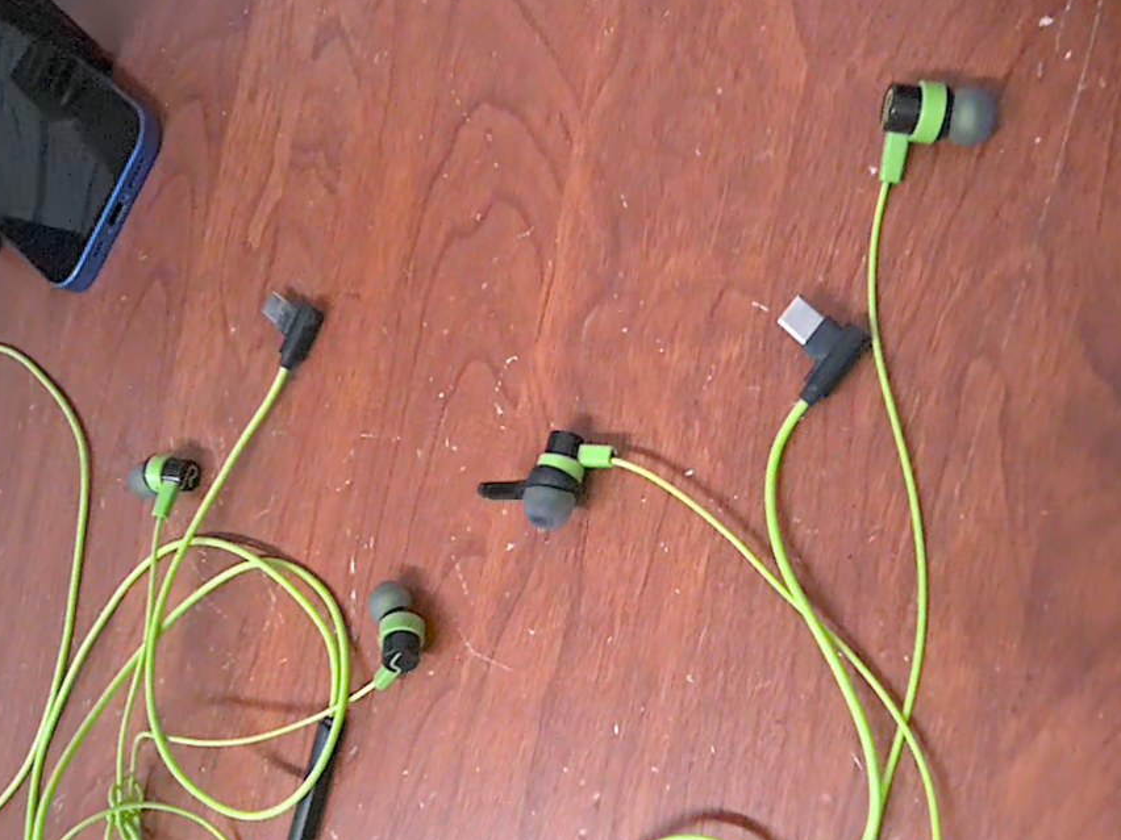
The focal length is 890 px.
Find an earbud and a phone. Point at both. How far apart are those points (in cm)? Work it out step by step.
Earbud: at (929, 112), depth ≈ 19.3 cm
Phone: at (34, 133), depth ≈ 33.0 cm
Gap across the image ≈ 29.9 cm
Depth gap = 33.0 - 19.3 = 13.7 cm
Straight-line distance = √(gap across the image² + depth gap²) = √(29.9² + 13.7²) = 32.9 cm
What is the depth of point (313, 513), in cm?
26.7
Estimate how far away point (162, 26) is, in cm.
32.6
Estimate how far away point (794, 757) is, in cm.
20.0
